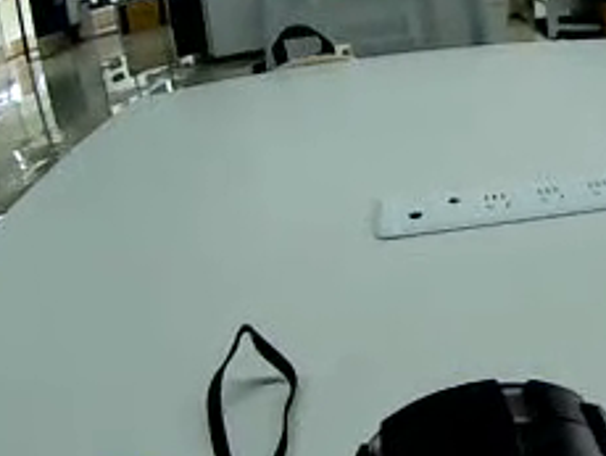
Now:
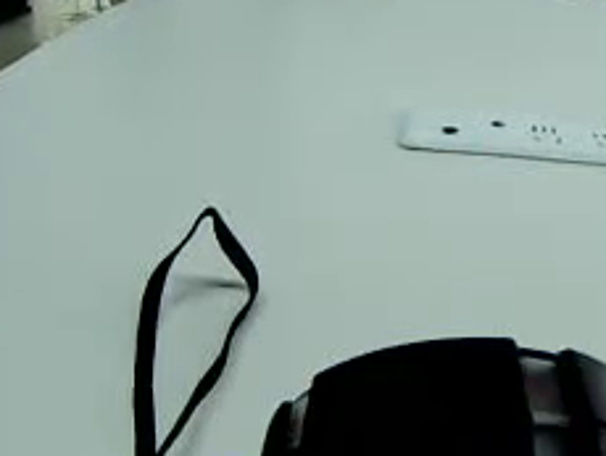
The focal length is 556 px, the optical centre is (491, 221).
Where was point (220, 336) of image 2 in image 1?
[277, 419]
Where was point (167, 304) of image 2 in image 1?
[227, 404]
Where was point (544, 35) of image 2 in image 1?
[480, 99]
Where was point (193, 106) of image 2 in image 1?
[192, 232]
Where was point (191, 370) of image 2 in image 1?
[263, 449]
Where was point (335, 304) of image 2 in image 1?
[361, 378]
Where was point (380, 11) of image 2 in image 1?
[327, 106]
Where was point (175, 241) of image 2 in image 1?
[222, 357]
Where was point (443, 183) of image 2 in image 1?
[422, 261]
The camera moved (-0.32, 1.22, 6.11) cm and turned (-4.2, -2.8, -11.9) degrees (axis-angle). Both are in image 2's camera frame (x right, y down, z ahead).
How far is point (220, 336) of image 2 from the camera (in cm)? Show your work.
Same point in image 1: (277, 419)
Lens distortion: too large to triangulate
Depth by eye ≈ 18.6 cm
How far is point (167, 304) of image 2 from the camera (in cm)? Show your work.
Same point in image 1: (227, 404)
Lens distortion: too large to triangulate
Depth by eye ≈ 19.5 cm
